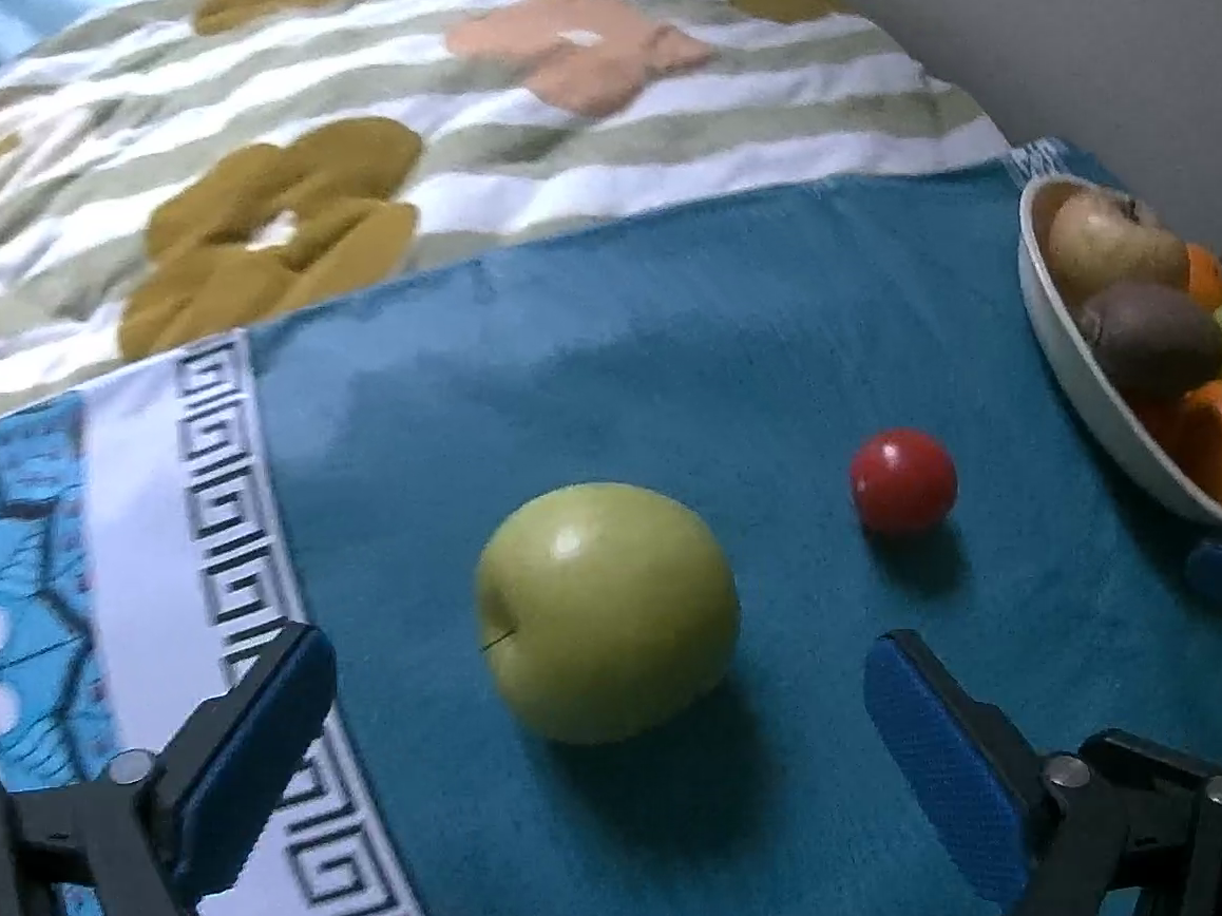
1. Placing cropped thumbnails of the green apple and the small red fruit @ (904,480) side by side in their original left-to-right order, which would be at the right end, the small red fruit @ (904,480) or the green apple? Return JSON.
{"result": "the small red fruit"}
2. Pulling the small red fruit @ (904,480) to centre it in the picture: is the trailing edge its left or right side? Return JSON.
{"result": "right"}
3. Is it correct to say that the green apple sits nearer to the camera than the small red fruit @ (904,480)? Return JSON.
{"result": "yes"}
